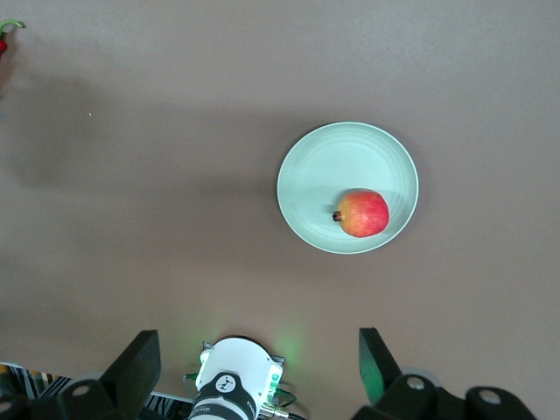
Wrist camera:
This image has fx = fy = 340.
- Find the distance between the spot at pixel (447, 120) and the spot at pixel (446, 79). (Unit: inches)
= 2.3
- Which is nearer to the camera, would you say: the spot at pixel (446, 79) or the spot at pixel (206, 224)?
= spot at pixel (446, 79)
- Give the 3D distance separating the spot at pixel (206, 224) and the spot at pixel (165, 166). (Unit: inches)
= 5.1
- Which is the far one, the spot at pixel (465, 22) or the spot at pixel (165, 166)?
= spot at pixel (165, 166)
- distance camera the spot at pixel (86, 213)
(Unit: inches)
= 26.9
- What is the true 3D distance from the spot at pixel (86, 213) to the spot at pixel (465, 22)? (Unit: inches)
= 28.9
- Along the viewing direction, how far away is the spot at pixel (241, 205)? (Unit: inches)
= 24.3
